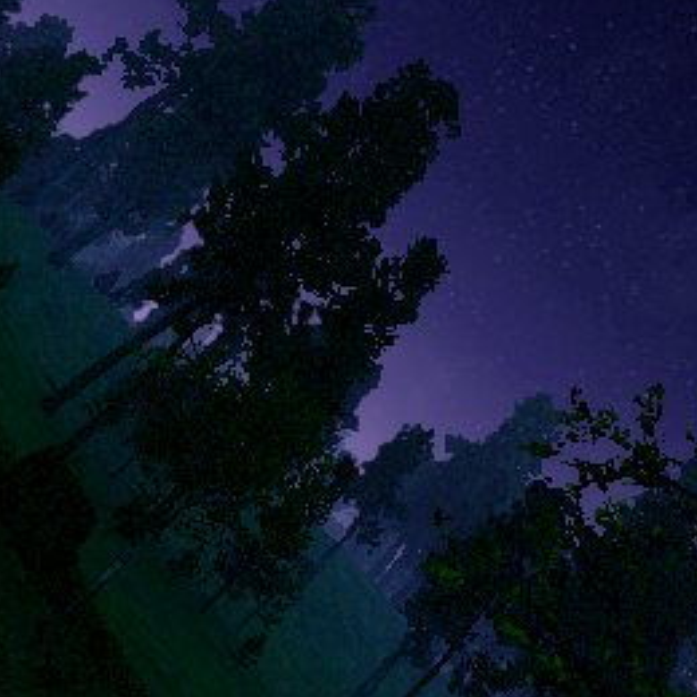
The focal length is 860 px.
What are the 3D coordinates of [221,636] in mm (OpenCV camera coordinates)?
(-9556, 22236, 74285)

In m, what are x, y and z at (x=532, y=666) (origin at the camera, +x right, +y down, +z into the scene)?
(16.17, 26.48, 76.50)

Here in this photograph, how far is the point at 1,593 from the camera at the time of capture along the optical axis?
2547 cm

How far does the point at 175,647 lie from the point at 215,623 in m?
23.3

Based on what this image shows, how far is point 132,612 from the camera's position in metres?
47.3

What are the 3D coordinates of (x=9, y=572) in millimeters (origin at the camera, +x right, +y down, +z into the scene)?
(-9272, 5969, 26549)

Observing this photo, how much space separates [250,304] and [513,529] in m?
34.5

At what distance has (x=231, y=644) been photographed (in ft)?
248

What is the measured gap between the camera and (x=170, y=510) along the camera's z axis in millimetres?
29375

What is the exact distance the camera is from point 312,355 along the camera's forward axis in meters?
68.8

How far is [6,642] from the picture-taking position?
24.1 m

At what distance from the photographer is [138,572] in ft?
208

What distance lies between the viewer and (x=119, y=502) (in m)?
73.8

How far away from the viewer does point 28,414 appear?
58090mm
